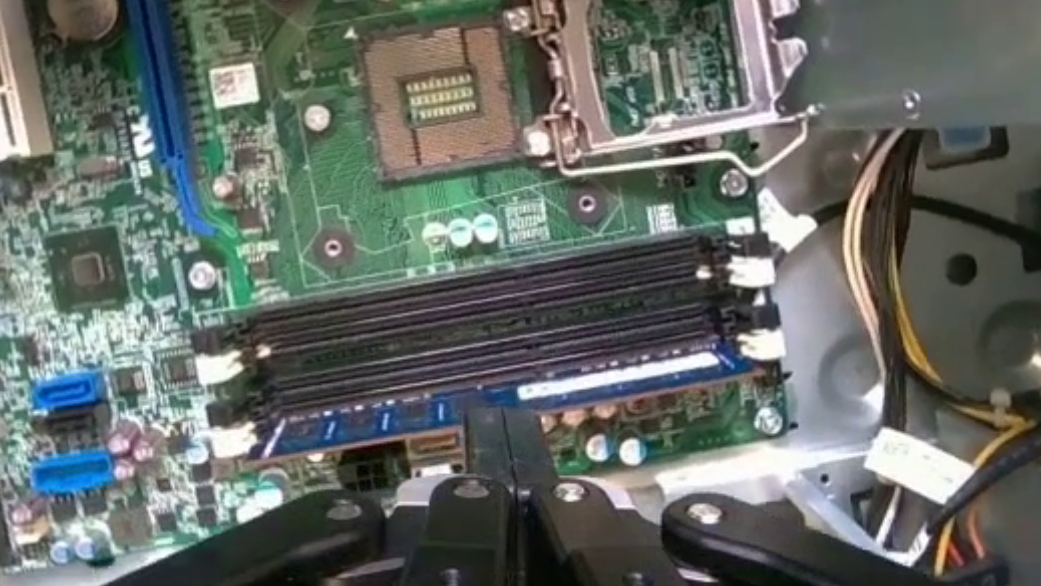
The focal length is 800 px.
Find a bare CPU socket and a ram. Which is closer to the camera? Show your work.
Bare CPU socket: pixel (436, 101), depth ~ 22.9 cm
Ram: pixel (606, 388), depth ~ 20.5 cm
Comparison: 20.5 < 22.9
Closer: ram
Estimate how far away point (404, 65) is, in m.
0.23
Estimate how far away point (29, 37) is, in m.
0.22
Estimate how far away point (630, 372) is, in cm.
21.2
